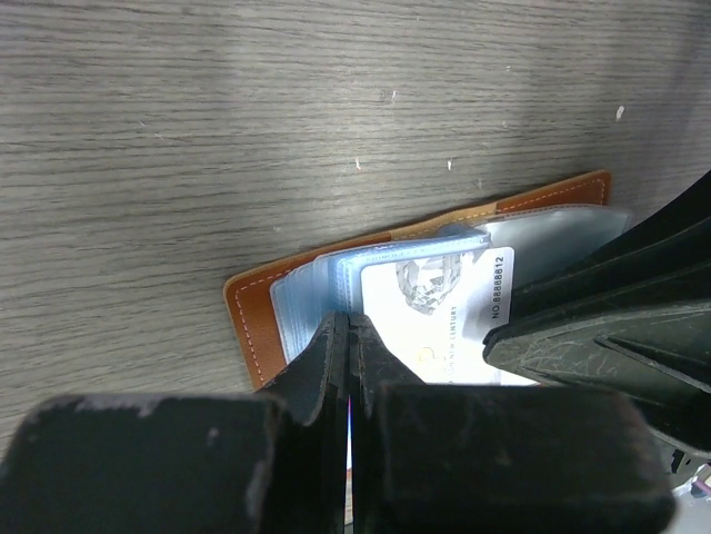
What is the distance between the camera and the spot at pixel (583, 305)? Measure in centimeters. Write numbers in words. fourteen centimetres
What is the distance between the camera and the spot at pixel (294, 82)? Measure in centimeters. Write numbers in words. twelve centimetres
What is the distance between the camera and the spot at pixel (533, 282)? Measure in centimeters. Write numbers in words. sixteen centimetres
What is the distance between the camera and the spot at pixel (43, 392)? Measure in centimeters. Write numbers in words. thirteen centimetres
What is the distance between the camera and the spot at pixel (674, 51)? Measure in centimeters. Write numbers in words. seventeen centimetres
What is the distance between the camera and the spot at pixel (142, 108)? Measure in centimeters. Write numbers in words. eleven centimetres
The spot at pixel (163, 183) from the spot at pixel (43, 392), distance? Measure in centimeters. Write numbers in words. seven centimetres
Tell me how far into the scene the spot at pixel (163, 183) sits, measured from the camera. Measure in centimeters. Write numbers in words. twelve centimetres
